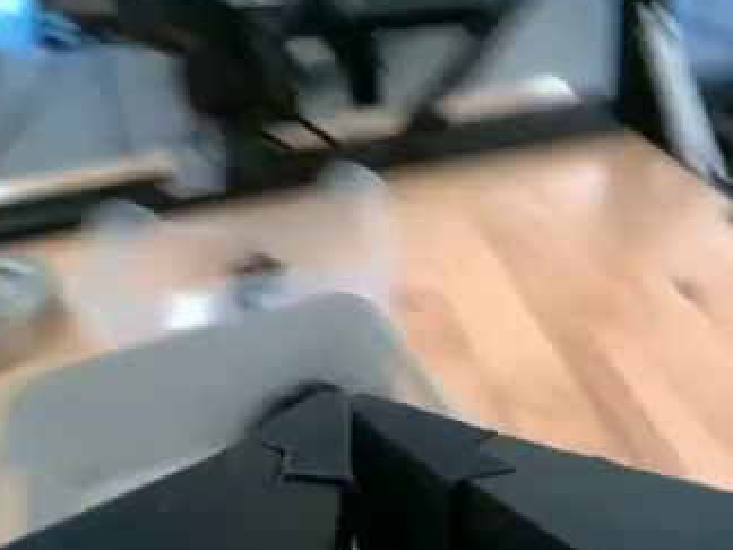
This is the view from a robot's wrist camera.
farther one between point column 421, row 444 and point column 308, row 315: Point column 308, row 315
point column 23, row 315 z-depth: 51 centimeters
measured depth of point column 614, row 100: 72 centimeters
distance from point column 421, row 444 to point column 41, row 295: 52 centimeters
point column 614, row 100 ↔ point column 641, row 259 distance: 24 centimeters
